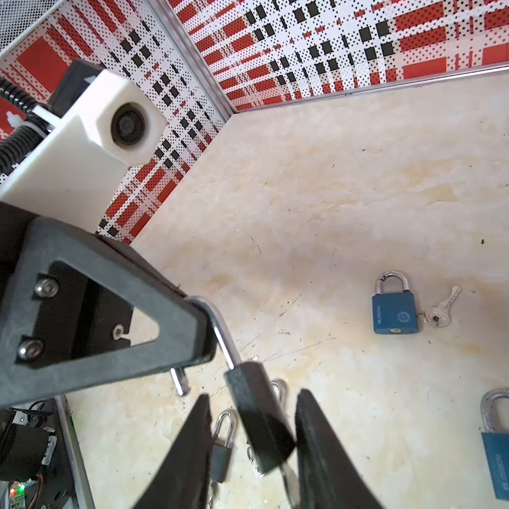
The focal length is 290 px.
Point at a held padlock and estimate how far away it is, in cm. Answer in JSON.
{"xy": [255, 421], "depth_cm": 8.2}
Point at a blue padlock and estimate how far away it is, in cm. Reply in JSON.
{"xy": [393, 312], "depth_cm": 27.0}
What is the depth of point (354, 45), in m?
0.525
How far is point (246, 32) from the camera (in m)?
0.630
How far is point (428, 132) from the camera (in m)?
0.387
